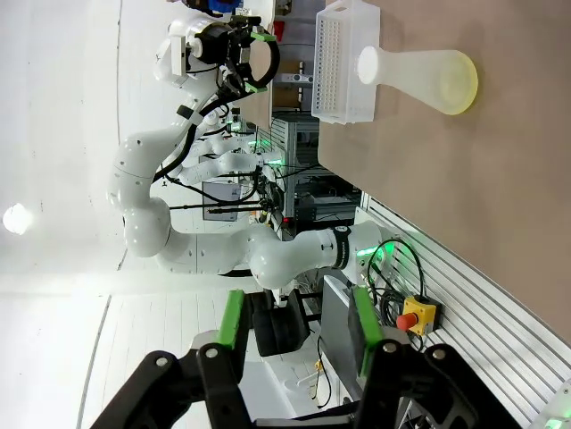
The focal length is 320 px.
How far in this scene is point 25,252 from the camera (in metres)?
3.67

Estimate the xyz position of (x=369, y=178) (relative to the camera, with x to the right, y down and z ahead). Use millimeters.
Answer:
(189, -89, 729)

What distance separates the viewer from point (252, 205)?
2285 mm

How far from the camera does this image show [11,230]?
3.60m

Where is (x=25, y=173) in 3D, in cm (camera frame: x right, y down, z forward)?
(-373.4, -61.3, 349.4)

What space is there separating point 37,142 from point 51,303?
2.23 metres

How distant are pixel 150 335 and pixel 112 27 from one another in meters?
3.82

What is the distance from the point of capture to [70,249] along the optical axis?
3.90 m

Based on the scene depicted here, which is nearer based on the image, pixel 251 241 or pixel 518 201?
pixel 518 201

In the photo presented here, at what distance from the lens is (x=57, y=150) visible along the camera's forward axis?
360.0 cm

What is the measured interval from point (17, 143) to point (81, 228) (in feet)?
5.30

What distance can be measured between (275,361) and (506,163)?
239.4 centimetres

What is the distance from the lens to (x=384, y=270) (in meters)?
0.91

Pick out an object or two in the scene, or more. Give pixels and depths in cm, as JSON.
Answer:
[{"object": "flask", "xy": [419, 76], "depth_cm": 37.3}]

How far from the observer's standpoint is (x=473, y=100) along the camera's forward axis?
40.7cm

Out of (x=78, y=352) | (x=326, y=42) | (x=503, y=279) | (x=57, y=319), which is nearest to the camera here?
(x=503, y=279)

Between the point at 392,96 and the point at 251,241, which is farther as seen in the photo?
the point at 251,241

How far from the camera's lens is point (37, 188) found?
363.9 cm
